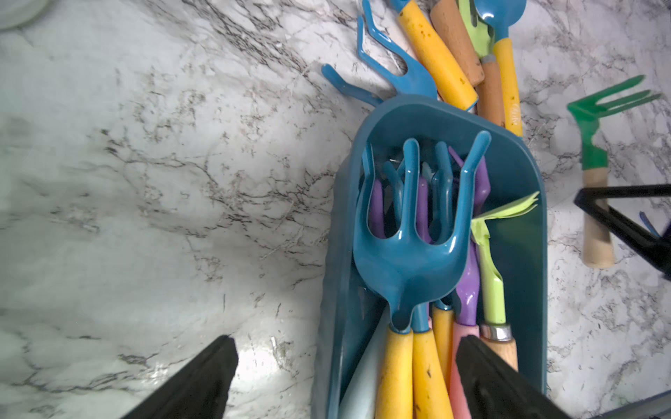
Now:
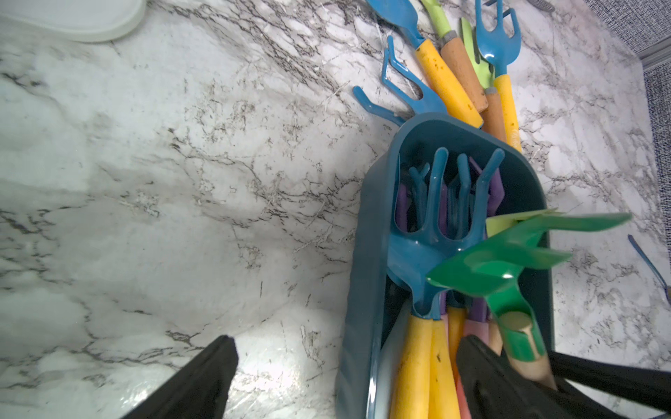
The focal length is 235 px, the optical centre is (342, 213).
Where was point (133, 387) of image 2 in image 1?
[87, 415]
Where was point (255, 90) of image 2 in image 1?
[205, 77]
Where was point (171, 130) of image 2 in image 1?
[105, 132]
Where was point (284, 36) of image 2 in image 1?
[237, 7]
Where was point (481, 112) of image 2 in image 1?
[476, 86]
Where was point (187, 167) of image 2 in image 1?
[128, 173]
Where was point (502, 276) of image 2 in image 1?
moved
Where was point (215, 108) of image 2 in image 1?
[157, 101]
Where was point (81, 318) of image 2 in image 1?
[19, 350]
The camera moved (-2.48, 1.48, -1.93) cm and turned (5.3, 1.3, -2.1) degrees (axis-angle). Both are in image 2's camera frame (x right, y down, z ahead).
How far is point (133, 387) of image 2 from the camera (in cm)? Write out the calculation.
Match in image 1: (87, 415)
Lens distortion: small, but non-square pixels can throw off triangulation
Estimated depth ≈ 12.9 cm
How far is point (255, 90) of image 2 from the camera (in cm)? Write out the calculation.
Match in image 1: (205, 77)
Lens distortion: small, but non-square pixels can throw off triangulation
Estimated depth ≈ 17.8 cm
